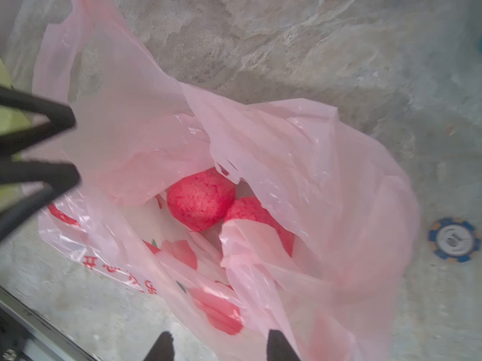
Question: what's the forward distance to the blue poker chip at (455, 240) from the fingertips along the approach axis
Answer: 13.6 cm

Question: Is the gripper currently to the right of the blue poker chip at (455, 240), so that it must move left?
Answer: Nope

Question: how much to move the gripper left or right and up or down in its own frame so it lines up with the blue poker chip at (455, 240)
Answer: Right: 22.9 cm; down: 5.2 cm

